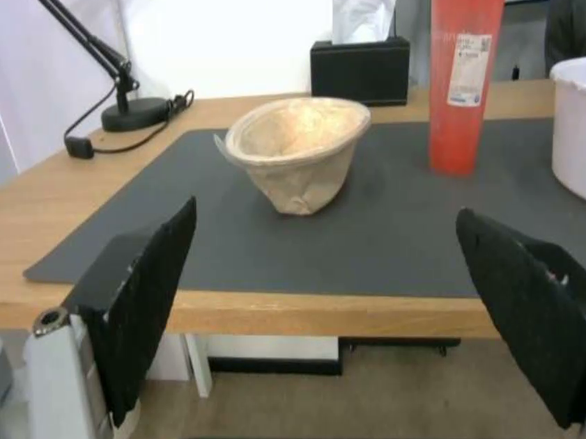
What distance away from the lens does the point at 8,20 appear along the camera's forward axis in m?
0.852

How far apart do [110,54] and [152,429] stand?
0.874 meters

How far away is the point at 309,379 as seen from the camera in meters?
1.201

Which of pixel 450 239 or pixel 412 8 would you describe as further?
pixel 412 8

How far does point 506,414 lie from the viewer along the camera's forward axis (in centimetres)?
104.2

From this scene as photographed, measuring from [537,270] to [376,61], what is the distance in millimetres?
640

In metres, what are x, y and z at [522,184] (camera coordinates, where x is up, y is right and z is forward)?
(0.031, 0.269, 0.385)

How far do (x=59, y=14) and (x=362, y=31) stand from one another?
61.1 cm

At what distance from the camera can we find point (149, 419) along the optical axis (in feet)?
3.701

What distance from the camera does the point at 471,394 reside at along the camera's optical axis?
110.2 centimetres

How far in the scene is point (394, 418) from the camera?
1068 mm

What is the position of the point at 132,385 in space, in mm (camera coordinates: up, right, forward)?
(-34, -44, 93)

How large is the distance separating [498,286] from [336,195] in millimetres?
302

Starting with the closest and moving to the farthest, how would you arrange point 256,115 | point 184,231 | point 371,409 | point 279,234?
point 184,231
point 279,234
point 256,115
point 371,409

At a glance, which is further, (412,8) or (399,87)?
(412,8)

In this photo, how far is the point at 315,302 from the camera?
27.4 cm

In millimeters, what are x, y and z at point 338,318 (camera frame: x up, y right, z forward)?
(-60, 37, 270)

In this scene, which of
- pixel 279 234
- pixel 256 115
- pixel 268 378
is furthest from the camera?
pixel 268 378

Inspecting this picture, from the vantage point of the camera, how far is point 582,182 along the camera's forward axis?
0.340m

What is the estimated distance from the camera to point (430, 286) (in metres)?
0.272

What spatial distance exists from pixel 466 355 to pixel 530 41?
2.142 metres

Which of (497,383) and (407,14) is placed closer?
(497,383)

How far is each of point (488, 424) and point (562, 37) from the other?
94.4 cm
